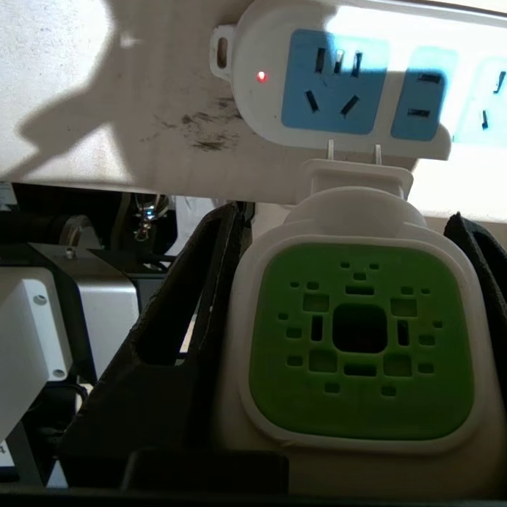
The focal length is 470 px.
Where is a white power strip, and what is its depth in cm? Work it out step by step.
Position in the image: (440, 89)
Edge pixels: (433, 158), (454, 8)
Apparent span = √((454 - 433)² + (158 - 8)²) = 151 px
Real span ≈ 5.3 cm
Depth = focal length · real span / apparent span = 470 · 5.3 / 151 = 16.5 cm
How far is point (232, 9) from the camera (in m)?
0.172
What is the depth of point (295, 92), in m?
0.167
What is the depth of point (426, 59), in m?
0.162
